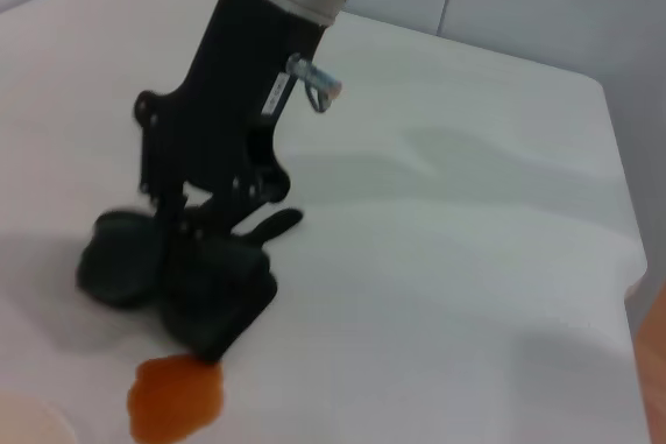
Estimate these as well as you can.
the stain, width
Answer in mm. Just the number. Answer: 44
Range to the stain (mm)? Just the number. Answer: 340
